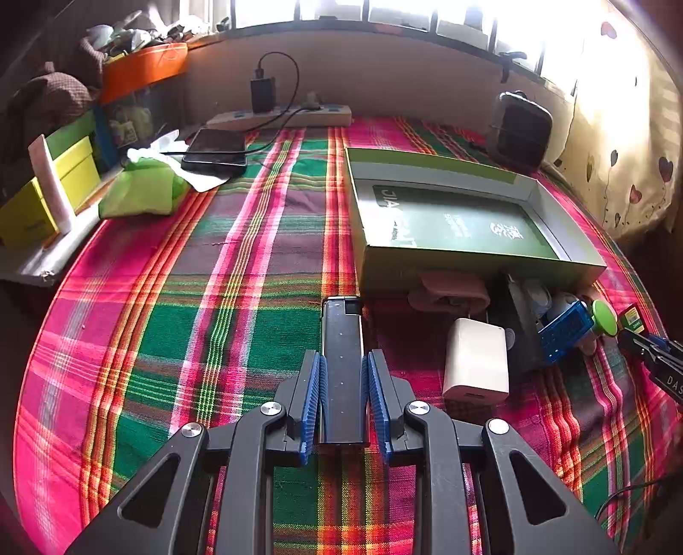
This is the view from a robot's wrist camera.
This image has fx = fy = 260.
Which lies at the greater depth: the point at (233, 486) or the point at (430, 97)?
The point at (430, 97).
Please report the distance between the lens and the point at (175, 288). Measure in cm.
15 cm.
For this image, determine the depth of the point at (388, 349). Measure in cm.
14 cm.
